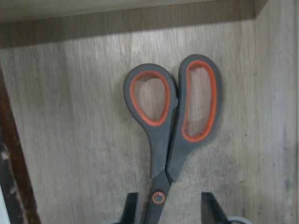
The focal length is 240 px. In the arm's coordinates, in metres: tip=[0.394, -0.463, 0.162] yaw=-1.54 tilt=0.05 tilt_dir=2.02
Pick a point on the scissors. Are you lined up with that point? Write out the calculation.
Scissors: at (163, 147)
Where the gripper would land: (168, 183)
Gap right in the image ≈ -0.004 m
Gap up in the image ≈ 0.033 m
Image right, in the arm's axes = (cos(yaw), sin(yaw)) = (cos(-1.54), sin(-1.54)) = (0.031, -1.000)
Image up, in the arm's axes = (-sin(yaw), cos(yaw)) = (1.000, 0.031)
Move = gap right · image right + gap up · image up = -0.004 · (0.031, -1.000) + 0.033 · (1.000, 0.031) = (0.033, 0.005) m
New position = tip + move = (0.394, -0.463) + (0.033, 0.005) = (0.427, -0.458) m
Length of the move = √(0.033² + 0.005²) = 0.033 m
Lined up (within 0.02 m)? 0.033 ≥ 0.02, so no
